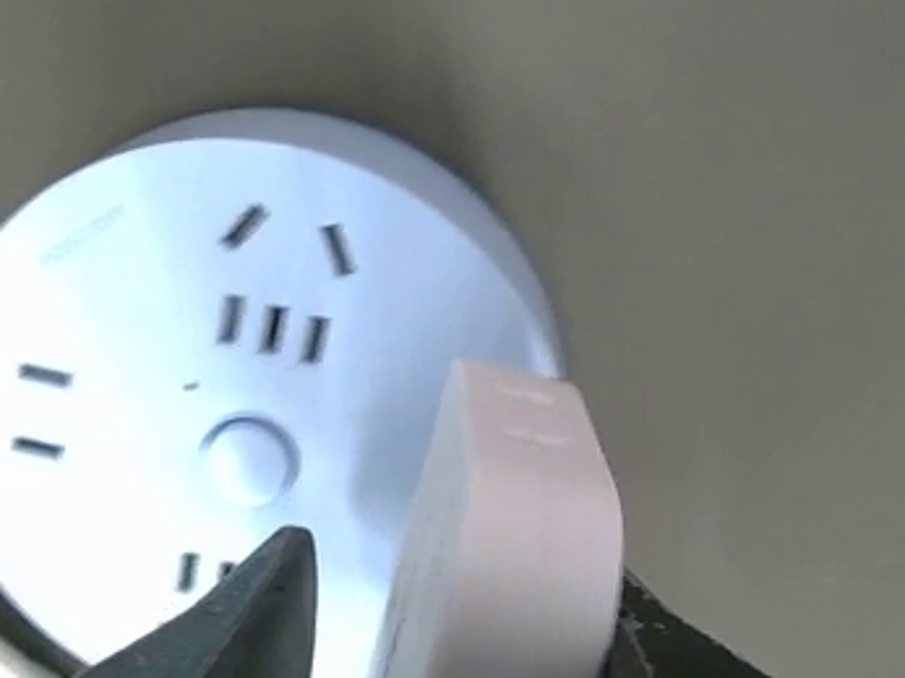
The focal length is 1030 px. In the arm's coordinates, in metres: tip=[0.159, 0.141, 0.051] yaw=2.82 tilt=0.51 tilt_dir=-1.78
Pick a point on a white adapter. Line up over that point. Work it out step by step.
White adapter: pixel (496, 632)
Where the gripper would land: (433, 546)
Error right in the image ≈ 0.009 m
Error up in the image ≈ 0.016 m, after correcting for the viewing angle (in raw pixels, the point is below the landing spot)
Image right, in the arm's axes = (cos(yaw), sin(yaw)) = (cos(2.82), sin(2.82)) = (-0.949, 0.316)
Image up, in the arm's axes = (-sin(yaw), cos(yaw)) = (-0.316, -0.949)
Move = error right × image right + error up × image up = 0.009 × (-0.949, 0.316) + 0.016 × (-0.316, -0.949) = (-0.014, -0.012) m
Goal = tip + move = (0.159, 0.141) + (-0.014, -0.012) = (0.145, 0.129) m
Distance to move = √((-0.014)² + (-0.012)²) = 0.018 m
Lined up before the move (within 0.02 m)? 0.018 < 0.02, so yes
